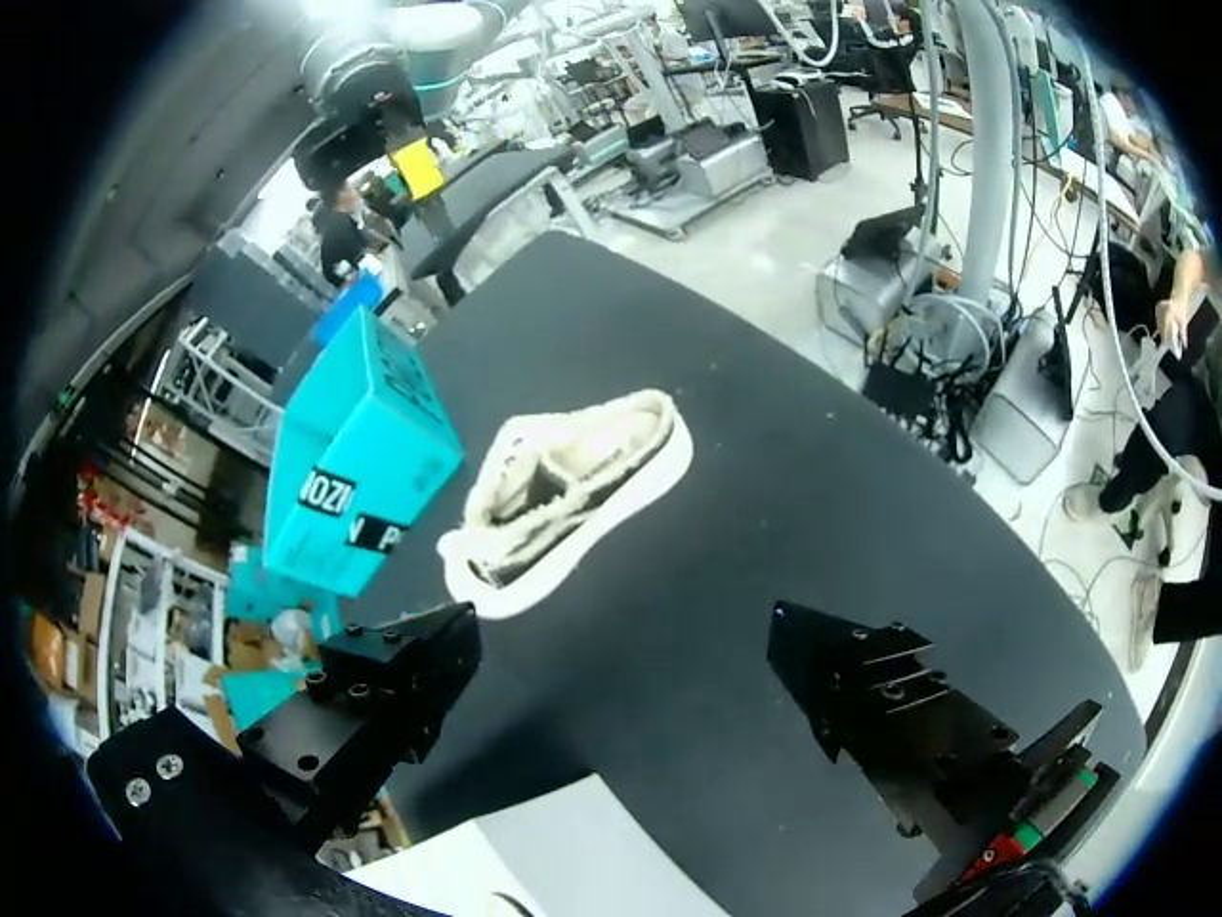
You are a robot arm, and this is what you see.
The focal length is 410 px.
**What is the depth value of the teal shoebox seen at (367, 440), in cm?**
37.6 cm

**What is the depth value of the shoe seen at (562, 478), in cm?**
30.3 cm

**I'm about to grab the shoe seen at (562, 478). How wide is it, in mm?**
125 mm

